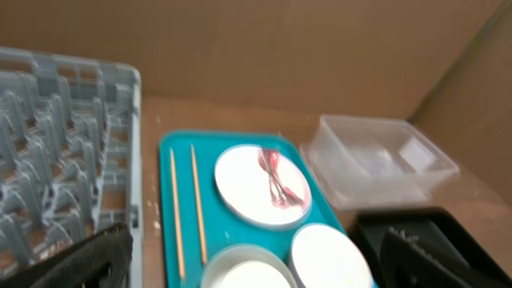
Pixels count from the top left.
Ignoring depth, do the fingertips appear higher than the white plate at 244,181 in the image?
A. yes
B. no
B
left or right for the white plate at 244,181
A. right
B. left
B
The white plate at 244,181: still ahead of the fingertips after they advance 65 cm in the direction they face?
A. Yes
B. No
B
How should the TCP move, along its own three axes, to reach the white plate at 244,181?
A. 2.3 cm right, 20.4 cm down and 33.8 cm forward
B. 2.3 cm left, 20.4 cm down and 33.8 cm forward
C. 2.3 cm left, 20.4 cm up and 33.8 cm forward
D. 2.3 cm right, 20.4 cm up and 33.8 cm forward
B
